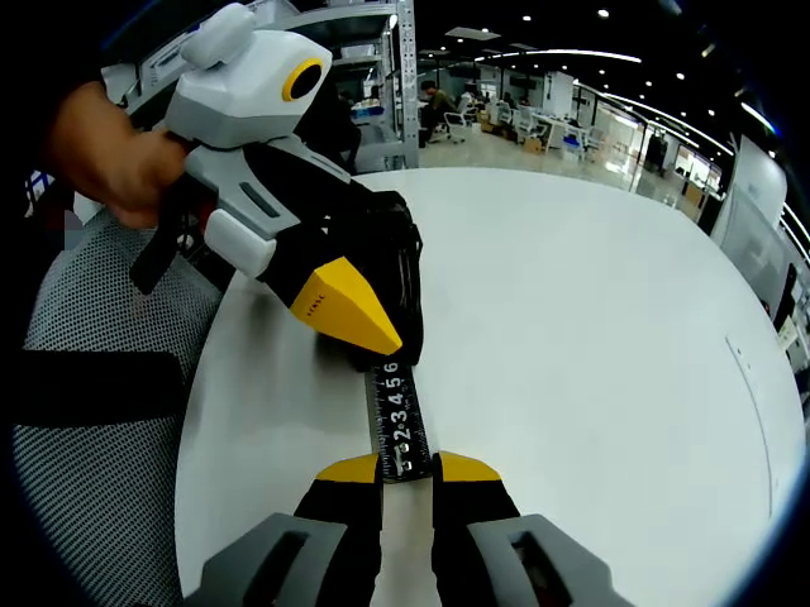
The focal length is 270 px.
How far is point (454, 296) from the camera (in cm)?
20.3
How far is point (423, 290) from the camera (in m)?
0.210
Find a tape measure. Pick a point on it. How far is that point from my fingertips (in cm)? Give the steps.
Where the fingertips would meet: pixel (416, 443), depth ≈ 12.5 cm
Tape measure: pixel (389, 382), depth ≈ 14.0 cm
Ahead = object depth - fingertip depth = 14.0 - 12.5 = 1.5 cm
Right of the fingertips ≈ -1.4 cm
Down from the fingertips ≈ -2.9 cm
Distance = sqrt(ahead^2 + right^2 + down^2) = sqrt(1.5^2 + (-1.4)^2 + (-2.9)^2) = 3.6 cm
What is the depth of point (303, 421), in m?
0.140
